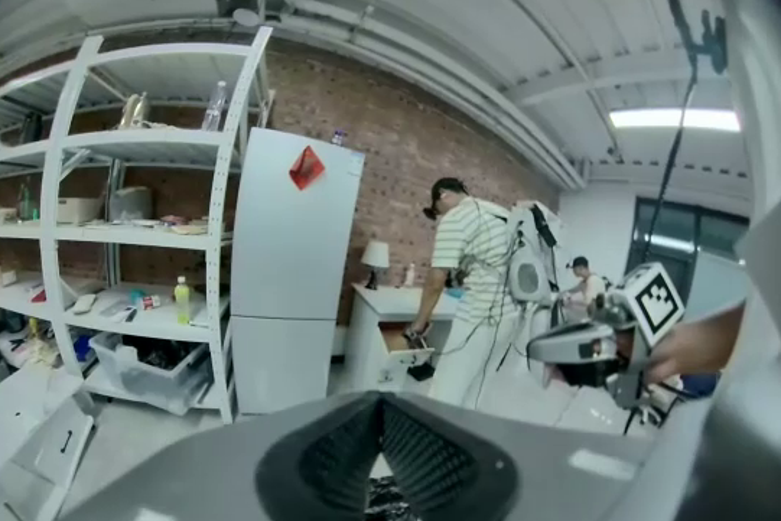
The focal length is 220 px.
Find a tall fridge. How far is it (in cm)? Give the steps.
Pixel: (290, 273)
Edge pixels: (231, 268), (341, 286)
Size in pixels = √((341 - 231)² + (286 - 268)²) = 111 px
Real size ≈ 52.8 cm
Depth = focal length × real size / size in pixels = 220 × 52.8 / 111 = 104.6 cm
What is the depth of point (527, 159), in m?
2.348
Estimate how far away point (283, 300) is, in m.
1.005
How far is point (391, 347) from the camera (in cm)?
139.0
